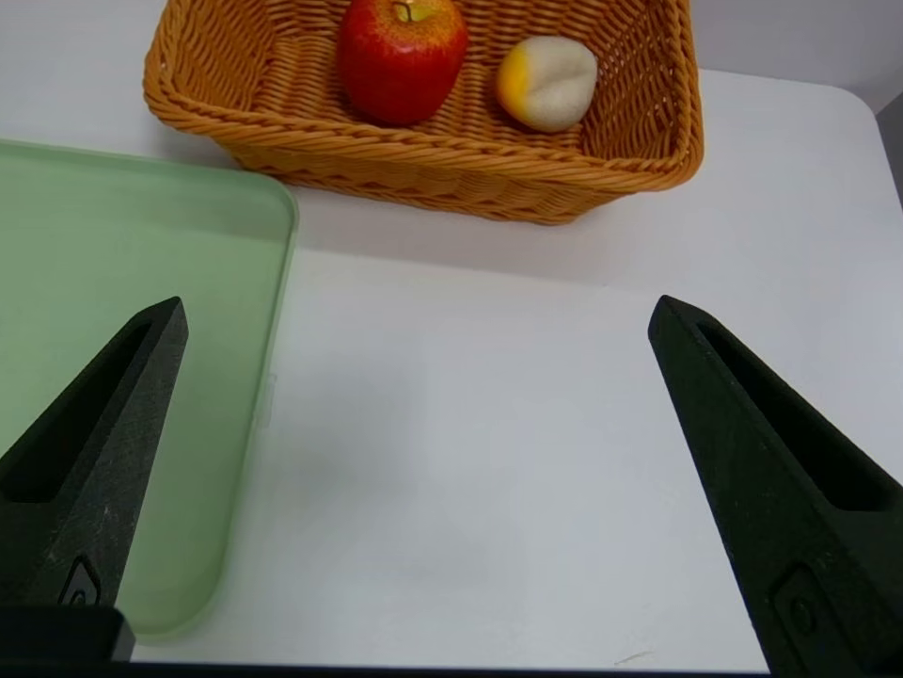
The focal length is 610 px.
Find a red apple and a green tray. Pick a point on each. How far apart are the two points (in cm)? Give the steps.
Red apple: pixel (402, 36), depth ≈ 34.6 cm
Green tray: pixel (39, 236), depth ≈ 37.3 cm
Gap in the image plane ≈ 24.7 cm
Depth gap = 37.3 − 34.6 = 2.7 cm
Distance = √(gap in the image plane² + depth gap²) = √(24.7² + 2.7²) = 24.8 cm
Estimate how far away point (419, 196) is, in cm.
37.9
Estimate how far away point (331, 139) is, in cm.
30.5
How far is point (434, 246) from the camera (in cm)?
38.6
